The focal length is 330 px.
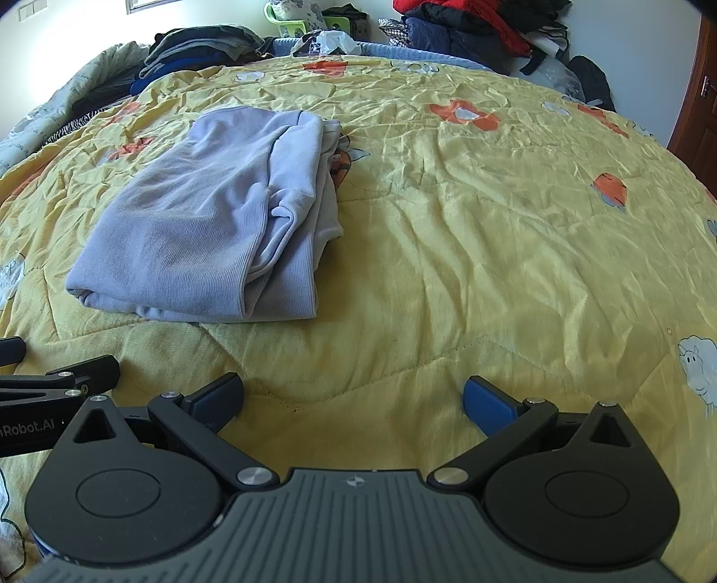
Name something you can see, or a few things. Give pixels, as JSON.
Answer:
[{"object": "brown door", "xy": [699, 112]}]

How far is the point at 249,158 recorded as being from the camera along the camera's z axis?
0.22 meters

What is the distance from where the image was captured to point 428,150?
0.908 ft

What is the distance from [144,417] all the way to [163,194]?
0.554 ft

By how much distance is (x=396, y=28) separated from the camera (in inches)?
44.80

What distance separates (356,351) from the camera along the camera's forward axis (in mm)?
154

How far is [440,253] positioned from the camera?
193mm

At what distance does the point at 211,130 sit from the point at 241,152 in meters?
0.07

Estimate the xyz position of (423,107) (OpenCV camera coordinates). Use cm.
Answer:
(8.6, -24.0, 36.1)

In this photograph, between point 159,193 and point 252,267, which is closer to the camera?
point 252,267

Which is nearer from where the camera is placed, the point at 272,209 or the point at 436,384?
the point at 436,384

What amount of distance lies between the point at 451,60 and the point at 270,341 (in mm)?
751

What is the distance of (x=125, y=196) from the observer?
172mm

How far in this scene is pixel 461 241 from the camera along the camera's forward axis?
0.655 feet

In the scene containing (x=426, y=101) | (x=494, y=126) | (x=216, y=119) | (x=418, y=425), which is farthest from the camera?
(x=426, y=101)

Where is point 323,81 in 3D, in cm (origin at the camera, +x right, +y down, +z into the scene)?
(-4.8, -33.4, 43.0)

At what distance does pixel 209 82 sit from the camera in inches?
17.96

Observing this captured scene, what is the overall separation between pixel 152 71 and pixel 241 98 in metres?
0.42
